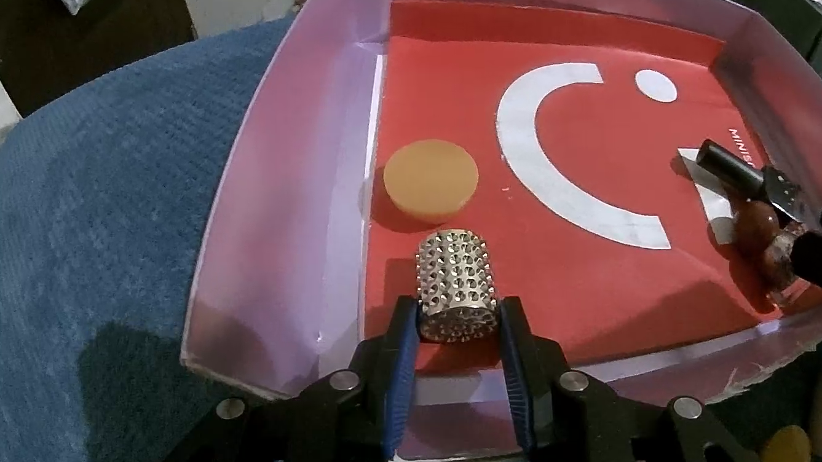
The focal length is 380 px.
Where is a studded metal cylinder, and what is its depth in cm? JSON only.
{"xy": [457, 295], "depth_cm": 11.1}
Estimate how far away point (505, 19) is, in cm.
21.7
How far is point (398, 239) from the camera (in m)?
0.152
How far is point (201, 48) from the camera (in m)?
0.231
